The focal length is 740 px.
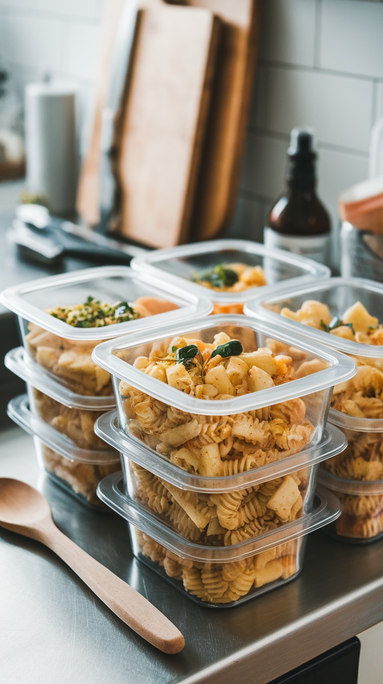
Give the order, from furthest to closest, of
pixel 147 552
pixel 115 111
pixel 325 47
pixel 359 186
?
pixel 115 111
pixel 325 47
pixel 359 186
pixel 147 552

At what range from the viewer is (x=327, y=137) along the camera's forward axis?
122cm

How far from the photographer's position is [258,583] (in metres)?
0.65

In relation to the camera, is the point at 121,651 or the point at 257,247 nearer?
the point at 121,651

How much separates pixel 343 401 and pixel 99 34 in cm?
128

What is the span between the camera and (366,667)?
0.71 meters

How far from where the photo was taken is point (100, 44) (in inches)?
60.6

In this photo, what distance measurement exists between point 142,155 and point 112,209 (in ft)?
0.42

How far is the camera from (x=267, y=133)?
1340 mm

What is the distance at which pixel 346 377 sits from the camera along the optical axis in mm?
603

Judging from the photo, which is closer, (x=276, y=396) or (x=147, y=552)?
(x=276, y=396)

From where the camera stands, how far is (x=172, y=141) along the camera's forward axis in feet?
4.41

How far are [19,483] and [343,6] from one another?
0.85m

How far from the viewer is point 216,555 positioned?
597mm

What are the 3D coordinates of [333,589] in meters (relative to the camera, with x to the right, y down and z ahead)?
(0.13, 0.22, 0.67)

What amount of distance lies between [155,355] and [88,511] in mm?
217

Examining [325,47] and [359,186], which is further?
[325,47]

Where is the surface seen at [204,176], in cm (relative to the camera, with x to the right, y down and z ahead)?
(2, -30, 135)

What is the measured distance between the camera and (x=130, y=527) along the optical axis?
0.69 meters

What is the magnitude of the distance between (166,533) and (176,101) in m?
0.91

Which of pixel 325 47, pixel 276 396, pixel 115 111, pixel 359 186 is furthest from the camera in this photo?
pixel 115 111

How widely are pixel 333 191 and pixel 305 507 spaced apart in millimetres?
721

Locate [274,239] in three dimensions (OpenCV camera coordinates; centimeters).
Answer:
(12, -15, 106)
